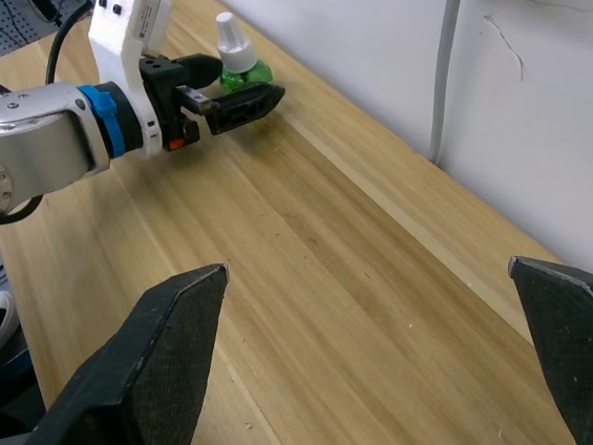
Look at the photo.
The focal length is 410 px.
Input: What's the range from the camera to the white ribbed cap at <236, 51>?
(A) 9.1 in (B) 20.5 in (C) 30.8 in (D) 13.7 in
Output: D
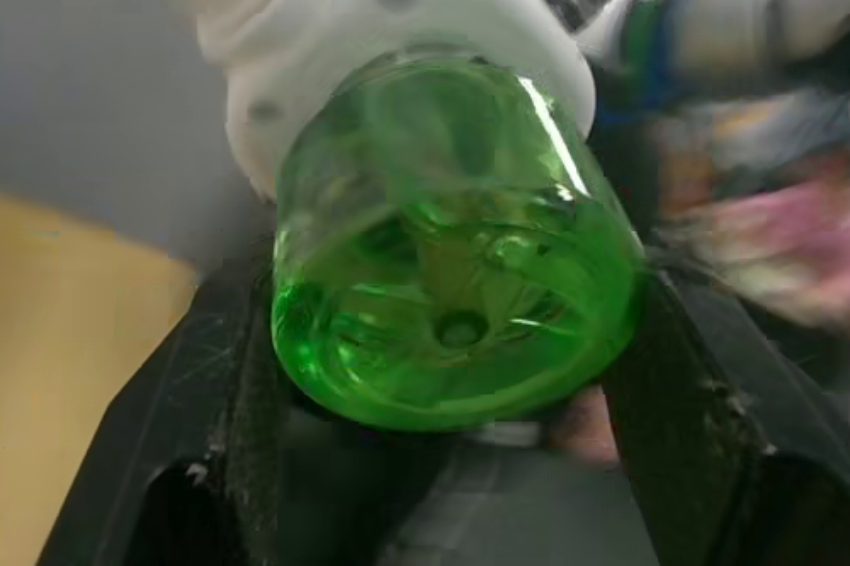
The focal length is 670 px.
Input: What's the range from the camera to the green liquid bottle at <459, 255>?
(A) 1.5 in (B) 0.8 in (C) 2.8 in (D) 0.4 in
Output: C
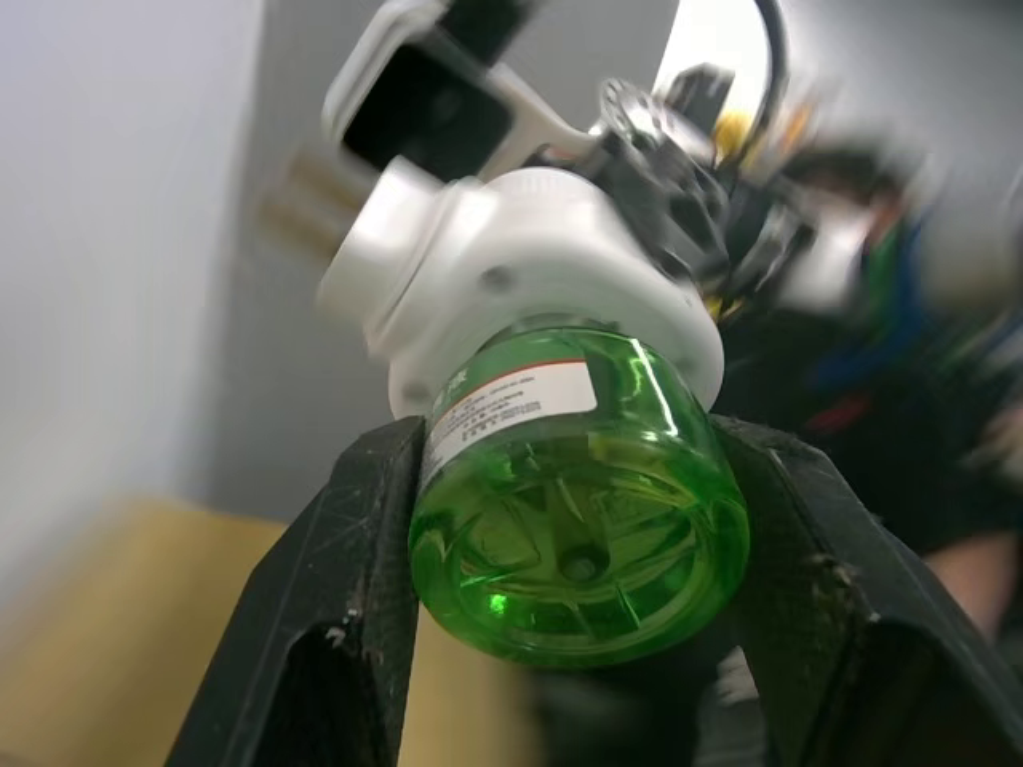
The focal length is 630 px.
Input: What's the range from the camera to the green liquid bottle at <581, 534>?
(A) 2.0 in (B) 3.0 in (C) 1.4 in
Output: B
